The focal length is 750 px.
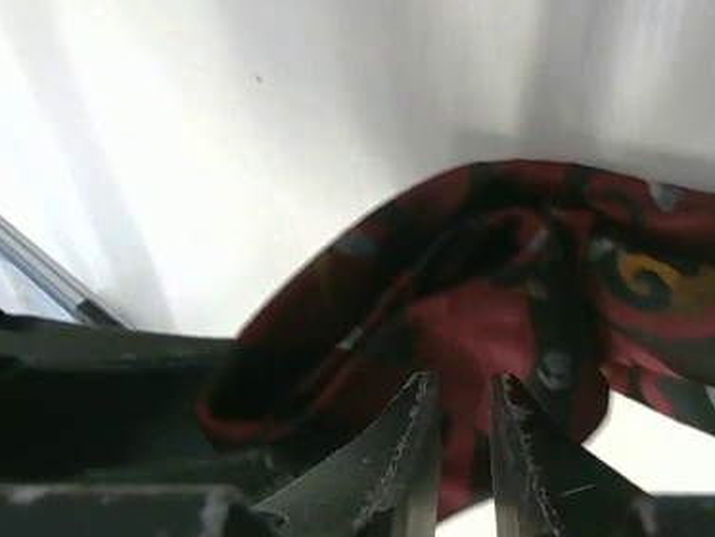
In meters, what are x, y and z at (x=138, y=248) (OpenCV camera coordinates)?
(-0.121, -0.010, 0.433)

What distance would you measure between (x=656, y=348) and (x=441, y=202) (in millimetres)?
63

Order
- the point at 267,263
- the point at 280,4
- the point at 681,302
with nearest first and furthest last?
the point at 681,302 → the point at 280,4 → the point at 267,263

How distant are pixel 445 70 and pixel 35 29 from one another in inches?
9.79

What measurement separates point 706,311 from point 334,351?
8.4 cm

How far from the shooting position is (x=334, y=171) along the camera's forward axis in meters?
0.256

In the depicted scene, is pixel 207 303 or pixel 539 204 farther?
pixel 207 303

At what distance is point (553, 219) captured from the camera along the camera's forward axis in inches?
6.76

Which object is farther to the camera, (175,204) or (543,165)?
(175,204)

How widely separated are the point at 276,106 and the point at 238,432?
0.136 m

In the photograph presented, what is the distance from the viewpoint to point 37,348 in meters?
0.152

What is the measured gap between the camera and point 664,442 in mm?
199

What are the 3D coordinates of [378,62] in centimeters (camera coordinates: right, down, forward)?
(0.6, -5.7, 21.0)

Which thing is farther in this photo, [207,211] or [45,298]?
[45,298]

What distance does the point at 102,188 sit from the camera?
0.421 metres

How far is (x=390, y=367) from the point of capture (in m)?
0.168

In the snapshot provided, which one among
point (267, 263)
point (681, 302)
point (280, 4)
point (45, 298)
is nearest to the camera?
point (681, 302)

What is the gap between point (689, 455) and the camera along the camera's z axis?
0.194 metres

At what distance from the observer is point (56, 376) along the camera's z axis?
0.152m

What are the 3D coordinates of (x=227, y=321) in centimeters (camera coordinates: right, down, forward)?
(-6.7, 2.9, 39.5)

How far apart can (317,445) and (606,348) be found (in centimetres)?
7.1

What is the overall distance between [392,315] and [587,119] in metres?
0.065

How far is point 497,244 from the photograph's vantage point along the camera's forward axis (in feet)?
0.585
